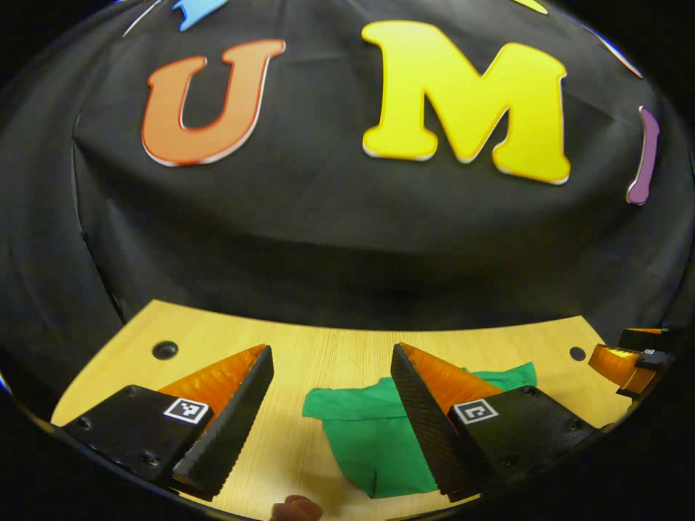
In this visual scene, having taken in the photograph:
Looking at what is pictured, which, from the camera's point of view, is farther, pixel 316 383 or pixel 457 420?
pixel 316 383

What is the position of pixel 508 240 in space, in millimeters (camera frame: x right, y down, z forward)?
(333, -47, 394)

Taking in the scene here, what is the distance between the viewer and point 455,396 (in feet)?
0.244

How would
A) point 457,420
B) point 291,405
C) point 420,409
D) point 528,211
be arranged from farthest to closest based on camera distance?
point 528,211
point 291,405
point 420,409
point 457,420

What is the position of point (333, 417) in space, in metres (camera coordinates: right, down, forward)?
(-0.016, 0.237, 0.243)

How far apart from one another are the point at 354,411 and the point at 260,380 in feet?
0.749

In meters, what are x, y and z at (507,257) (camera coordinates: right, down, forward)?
(0.340, -0.007, 0.410)

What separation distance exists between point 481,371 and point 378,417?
7.31 inches

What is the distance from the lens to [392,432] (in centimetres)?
21.6

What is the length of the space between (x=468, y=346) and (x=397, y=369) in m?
0.317

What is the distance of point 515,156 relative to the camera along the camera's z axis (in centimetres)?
31.8

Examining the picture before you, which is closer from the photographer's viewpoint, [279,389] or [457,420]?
[457,420]

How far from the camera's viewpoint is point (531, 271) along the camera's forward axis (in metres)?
0.415

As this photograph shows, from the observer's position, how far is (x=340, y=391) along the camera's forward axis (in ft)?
0.927

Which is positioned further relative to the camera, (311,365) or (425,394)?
(311,365)

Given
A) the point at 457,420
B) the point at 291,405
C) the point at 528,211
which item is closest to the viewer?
the point at 457,420

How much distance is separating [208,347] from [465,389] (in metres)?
0.400

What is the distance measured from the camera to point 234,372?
9.3 cm

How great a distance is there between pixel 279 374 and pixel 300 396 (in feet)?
0.177

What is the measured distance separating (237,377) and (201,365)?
30.0 cm

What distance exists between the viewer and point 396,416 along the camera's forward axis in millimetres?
239

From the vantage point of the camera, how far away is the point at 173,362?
27.4cm

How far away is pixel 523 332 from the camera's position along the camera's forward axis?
1.324 ft
